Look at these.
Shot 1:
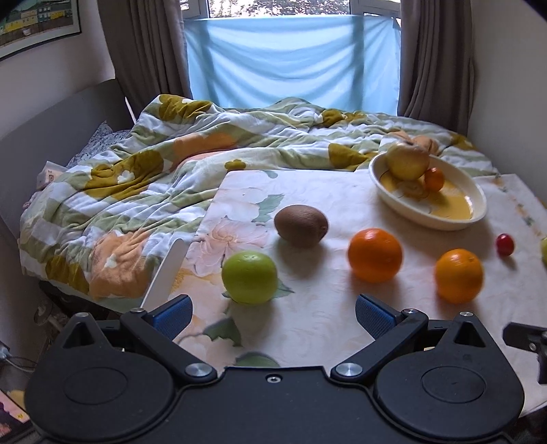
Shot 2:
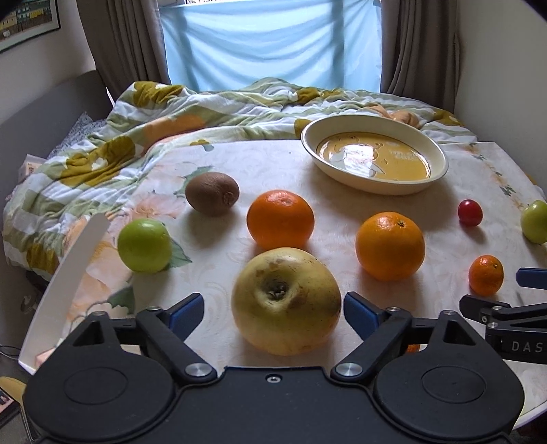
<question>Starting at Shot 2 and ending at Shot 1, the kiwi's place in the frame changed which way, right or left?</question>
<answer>Right.</answer>
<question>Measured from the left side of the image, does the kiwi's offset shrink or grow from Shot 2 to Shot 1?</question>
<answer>Grow.</answer>
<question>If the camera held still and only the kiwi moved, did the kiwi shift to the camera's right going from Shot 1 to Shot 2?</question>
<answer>No.</answer>
